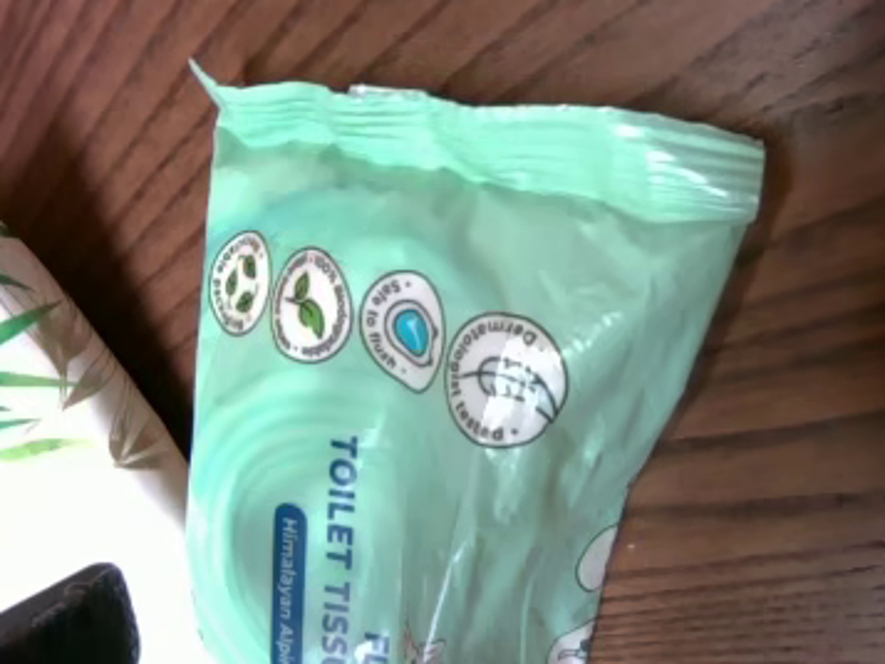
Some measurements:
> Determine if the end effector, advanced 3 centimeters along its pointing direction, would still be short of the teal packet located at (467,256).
no
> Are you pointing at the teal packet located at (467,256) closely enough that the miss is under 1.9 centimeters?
no
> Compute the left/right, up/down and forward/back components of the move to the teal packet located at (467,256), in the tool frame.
0.6 centimeters to the left, 4.0 centimeters up, 1.3 centimeters forward
